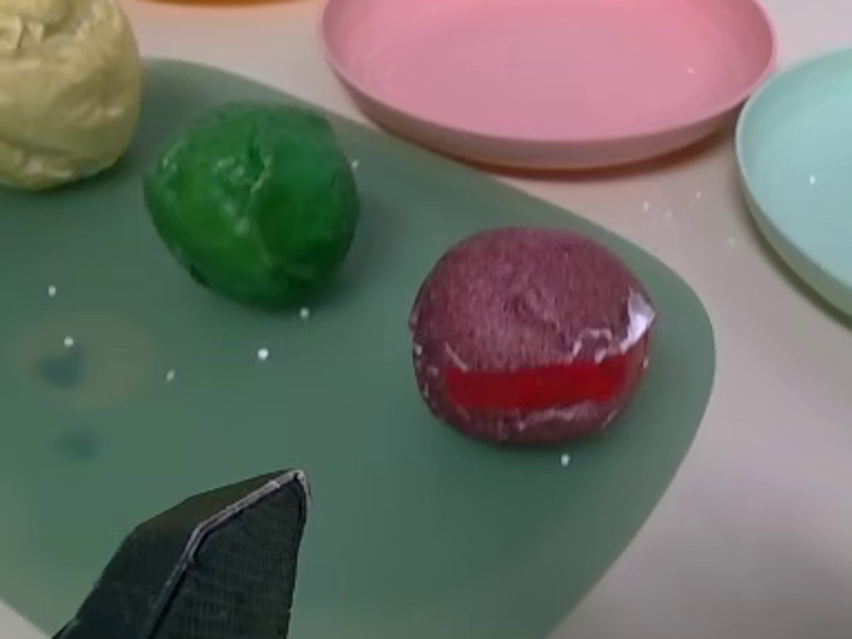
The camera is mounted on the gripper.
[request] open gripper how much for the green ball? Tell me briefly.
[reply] The green ball: about 5.5 cm.
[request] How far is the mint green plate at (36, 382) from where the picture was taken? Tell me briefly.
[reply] Close to 24.8 cm.
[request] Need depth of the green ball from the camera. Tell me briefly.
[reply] About 23.3 cm from the camera.
